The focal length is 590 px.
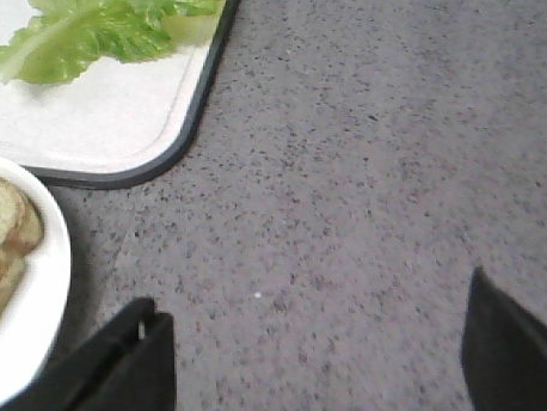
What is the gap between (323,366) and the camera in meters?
0.27

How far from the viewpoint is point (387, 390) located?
0.26 meters

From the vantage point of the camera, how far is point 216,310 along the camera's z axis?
0.926 ft

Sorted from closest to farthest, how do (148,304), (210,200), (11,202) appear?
(148,304)
(11,202)
(210,200)

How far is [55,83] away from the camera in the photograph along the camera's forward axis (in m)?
0.37

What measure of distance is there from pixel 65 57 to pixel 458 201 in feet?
0.83

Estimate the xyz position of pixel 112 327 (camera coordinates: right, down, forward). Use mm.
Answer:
(-27, 20, 101)

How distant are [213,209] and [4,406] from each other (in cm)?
23.7

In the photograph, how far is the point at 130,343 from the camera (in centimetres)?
9.7

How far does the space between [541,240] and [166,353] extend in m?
0.24

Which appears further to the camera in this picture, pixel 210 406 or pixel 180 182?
pixel 180 182

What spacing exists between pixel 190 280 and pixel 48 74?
0.17 m

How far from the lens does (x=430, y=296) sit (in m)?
0.28

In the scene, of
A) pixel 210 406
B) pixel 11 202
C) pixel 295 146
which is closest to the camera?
pixel 210 406

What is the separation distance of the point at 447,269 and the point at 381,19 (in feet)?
0.67

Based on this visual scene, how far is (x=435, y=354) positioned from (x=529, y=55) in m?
0.23

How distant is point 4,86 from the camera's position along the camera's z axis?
369mm

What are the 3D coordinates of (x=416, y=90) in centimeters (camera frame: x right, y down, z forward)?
(9.1, -7.3, 36.8)

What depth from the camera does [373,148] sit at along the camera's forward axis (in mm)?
340

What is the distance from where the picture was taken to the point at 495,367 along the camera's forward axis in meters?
0.10

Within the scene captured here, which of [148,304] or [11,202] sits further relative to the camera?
[11,202]

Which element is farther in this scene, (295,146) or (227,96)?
(227,96)

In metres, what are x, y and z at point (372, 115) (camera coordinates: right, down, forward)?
(0.060, -0.055, 0.355)
